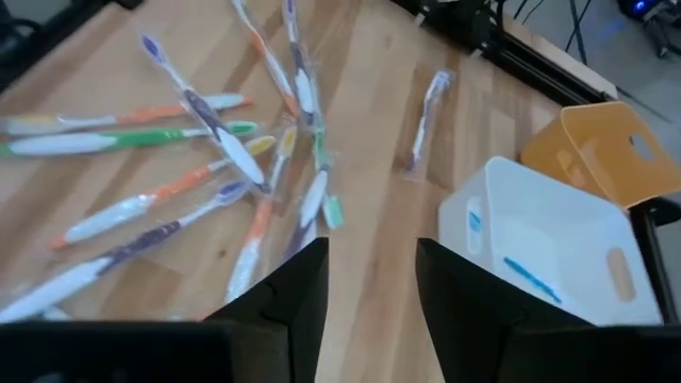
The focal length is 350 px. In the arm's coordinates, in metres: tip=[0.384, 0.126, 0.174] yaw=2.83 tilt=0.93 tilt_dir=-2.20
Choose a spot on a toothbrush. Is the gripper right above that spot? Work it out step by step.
Toothbrush: pixel (69, 282)
Where the gripper would land: (260, 329)
Gap right in the picture ≈ -0.124 m
Gap up in the picture ≈ 0.019 m
Picture right, in the arm's axes = (cos(yaw), sin(yaw)) = (cos(2.83), sin(2.83)) = (-0.952, 0.307)
Picture up, in the arm's axes = (-sin(yaw), cos(yaw)) = (-0.307, -0.952)
Move = gap right × picture right + gap up × picture up = -0.124 × (-0.952, 0.307) + 0.019 × (-0.307, -0.952) = (0.112, -0.056) m
Target = tip + move = (0.384, 0.126) + (0.112, -0.056) = (0.496, 0.070) m
Length of the move = √(0.112² + (-0.056)²) = 0.125 m
Lined up (within 0.02 m)? 0.125 ≥ 0.02, so no
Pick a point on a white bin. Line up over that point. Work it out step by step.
White bin: pixel (518, 217)
Where the gripper would land: (260, 329)
Gap right in the picture ≈ 0.286 m
Gap up in the picture ≈ 0.137 m
Picture right, in the arm's axes = (cos(yaw), sin(yaw)) = (cos(2.83), sin(2.83)) = (-0.952, 0.307)
Picture up, in the arm's axes = (-sin(yaw), cos(yaw)) = (-0.307, -0.952)
Move = gap right × picture right + gap up × picture up = 0.286 × (-0.952, 0.307) + 0.137 × (-0.307, -0.952) = (-0.314, -0.043) m
Target = tip + move = (0.384, 0.126) + (-0.314, -0.043) = (0.070, 0.083) m
Length of the move = √((-0.314)² + (-0.043)²) = 0.317 m
Lined up before moving (within 0.02 m)? 0.317 ≥ 0.02, so no
